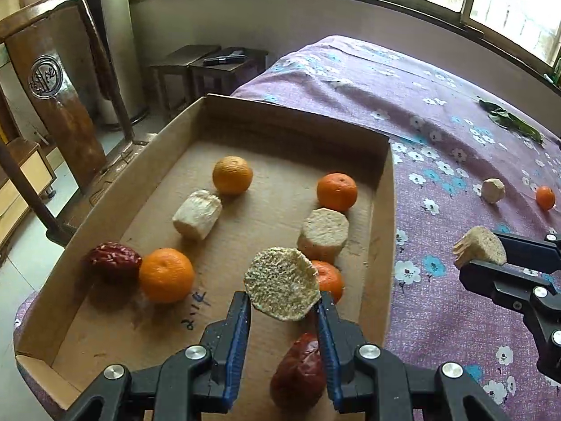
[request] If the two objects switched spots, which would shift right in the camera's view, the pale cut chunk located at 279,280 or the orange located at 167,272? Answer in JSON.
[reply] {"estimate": "the orange"}
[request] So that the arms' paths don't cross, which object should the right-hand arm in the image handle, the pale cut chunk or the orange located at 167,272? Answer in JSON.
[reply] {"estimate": "the pale cut chunk"}
